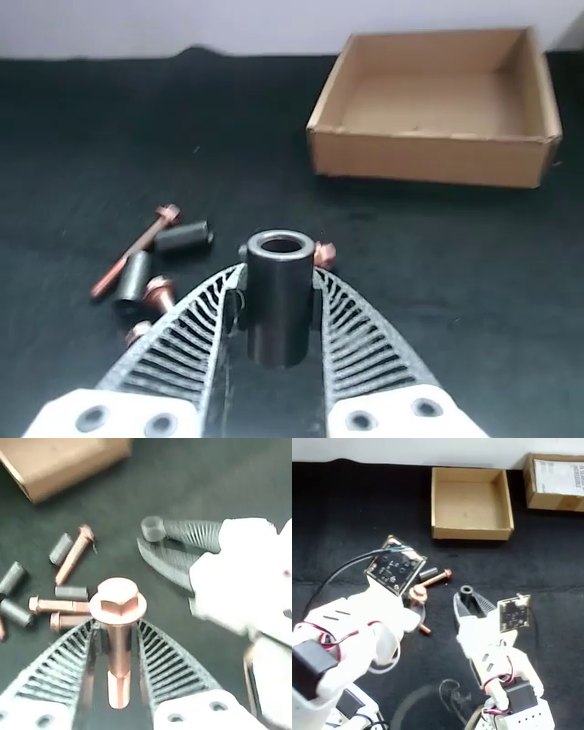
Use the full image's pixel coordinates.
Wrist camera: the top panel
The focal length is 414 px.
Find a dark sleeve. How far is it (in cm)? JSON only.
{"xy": [278, 297], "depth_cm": 11.6}
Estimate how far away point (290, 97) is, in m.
0.412
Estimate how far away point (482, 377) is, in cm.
19.4
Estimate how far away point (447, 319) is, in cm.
21.7
